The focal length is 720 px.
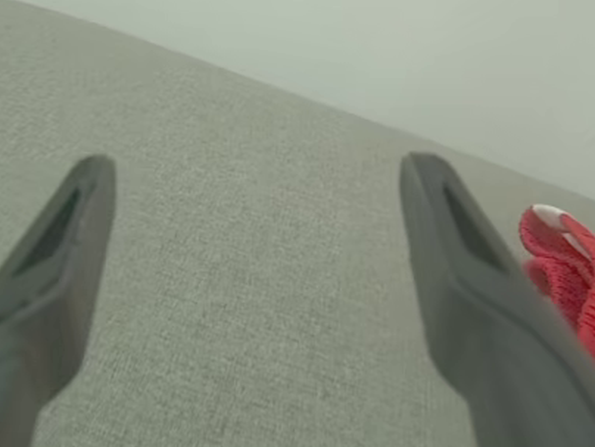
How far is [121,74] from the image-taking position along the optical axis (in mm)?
456

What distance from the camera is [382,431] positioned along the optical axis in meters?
0.283

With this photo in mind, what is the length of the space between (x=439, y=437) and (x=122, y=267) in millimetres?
146

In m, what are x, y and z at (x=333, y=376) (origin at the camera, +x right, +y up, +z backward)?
(0.014, -0.061, -0.295)

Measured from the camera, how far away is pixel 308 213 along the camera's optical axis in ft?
1.247

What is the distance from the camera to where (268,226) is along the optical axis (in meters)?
0.360

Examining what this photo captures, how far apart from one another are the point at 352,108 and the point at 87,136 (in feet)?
1.250

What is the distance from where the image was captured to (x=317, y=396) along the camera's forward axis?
28.5 centimetres

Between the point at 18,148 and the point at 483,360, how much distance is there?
12.65 inches

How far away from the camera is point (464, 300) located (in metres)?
0.083

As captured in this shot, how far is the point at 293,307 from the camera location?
31.8 cm

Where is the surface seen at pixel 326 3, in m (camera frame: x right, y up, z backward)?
(0.027, 0.210, -0.661)

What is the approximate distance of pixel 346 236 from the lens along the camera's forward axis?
0.375 m

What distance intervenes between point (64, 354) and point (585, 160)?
2.331ft

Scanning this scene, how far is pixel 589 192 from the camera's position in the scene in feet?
2.401

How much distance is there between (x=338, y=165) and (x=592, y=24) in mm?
356

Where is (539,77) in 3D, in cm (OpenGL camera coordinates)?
(23.0, 14.1, -68.0)

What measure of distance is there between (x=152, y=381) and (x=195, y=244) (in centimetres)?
8.1
